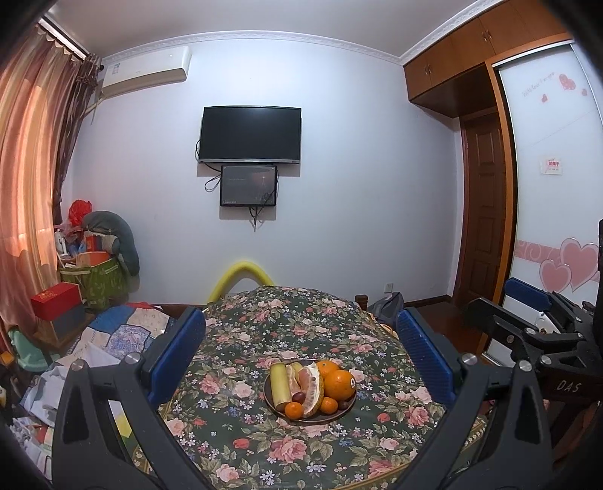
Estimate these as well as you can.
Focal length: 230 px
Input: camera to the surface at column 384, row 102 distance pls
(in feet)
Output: about 5.6 ft
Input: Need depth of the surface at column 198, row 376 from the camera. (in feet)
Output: about 1.4 ft
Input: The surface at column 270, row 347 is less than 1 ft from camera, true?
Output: no
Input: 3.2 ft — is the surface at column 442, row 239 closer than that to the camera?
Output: no
